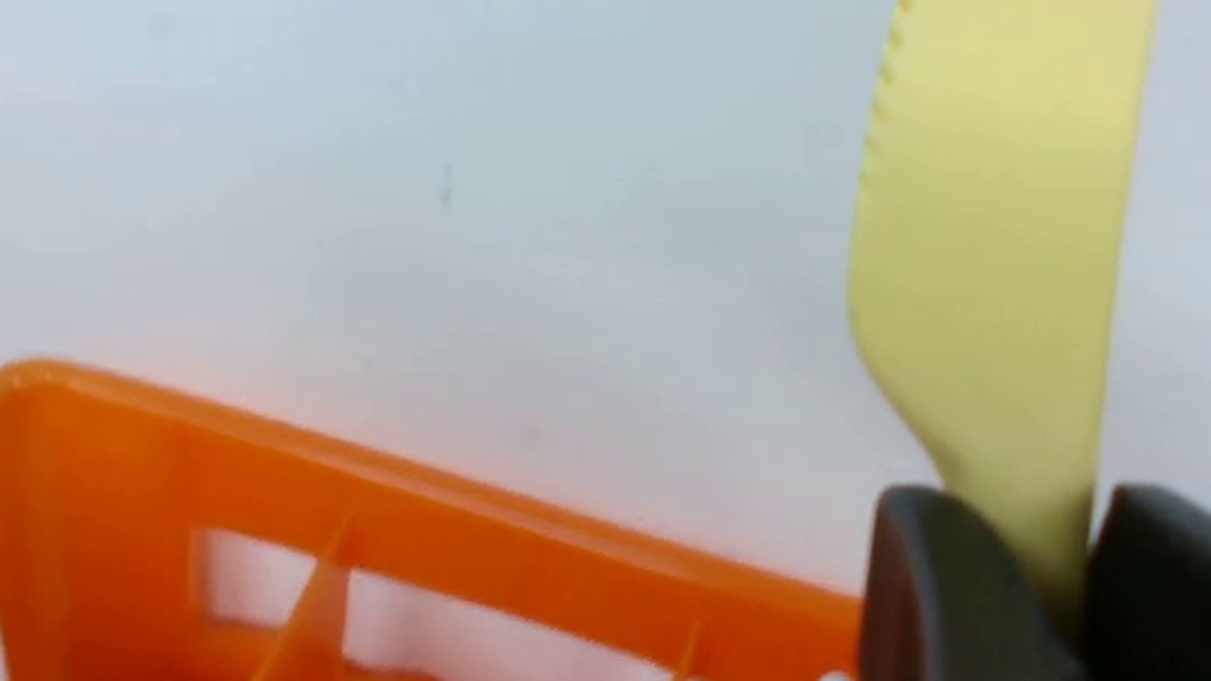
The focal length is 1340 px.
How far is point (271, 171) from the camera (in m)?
0.247
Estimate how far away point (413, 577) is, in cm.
25.7
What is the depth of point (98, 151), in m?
0.262
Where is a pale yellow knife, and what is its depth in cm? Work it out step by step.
Location: (996, 171)
Opposite edges: (877, 100), (1132, 138)
Size in the image = √((1132 − 877)² + (138 − 100)²) = 258 px
Physical size ≈ 2.1 cm
Distance = focal length × physical size / size in the image = 1340 × 2.1 / 258 = 10.9 cm
